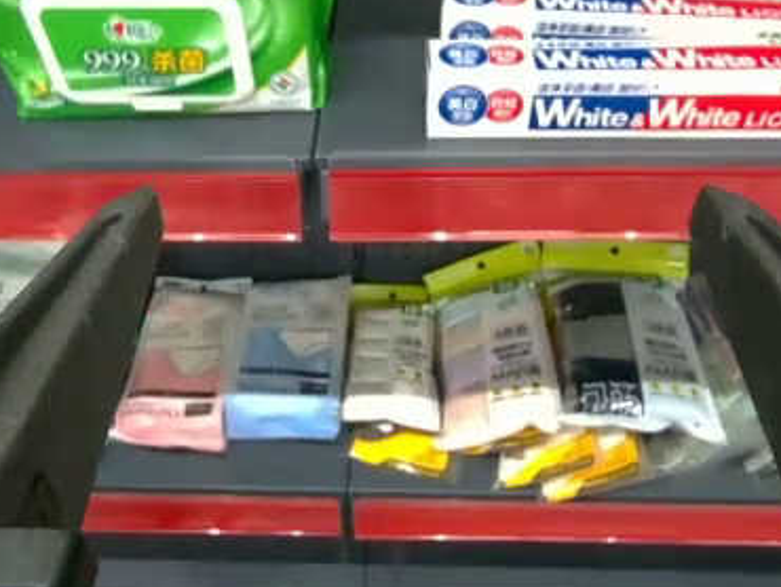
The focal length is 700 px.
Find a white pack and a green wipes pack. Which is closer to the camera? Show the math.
White pack: pixel (393, 385), depth ≈ 71.9 cm
Green wipes pack: pixel (153, 11), depth ≈ 35.4 cm
Comparison: 35.4 < 71.9
Closer to the camera: green wipes pack
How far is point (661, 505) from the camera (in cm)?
67.2
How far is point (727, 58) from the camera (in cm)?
36.3
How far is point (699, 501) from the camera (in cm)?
67.3
